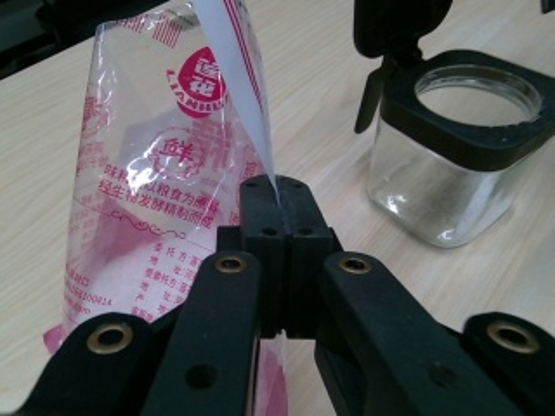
- Is the spot at column 97, row 318 farther from the camera than the spot at column 56, row 283?
- no
- Which is at a greater distance from the camera, the spot at column 538, row 285 or the spot at column 363, row 143?
- the spot at column 363, row 143
- Tell which is farther away: the spot at column 45, row 137 or the spot at column 541, row 203.
- the spot at column 45, row 137
- what is distance of the spot at column 413, row 80 to the camera
- 20.9 cm
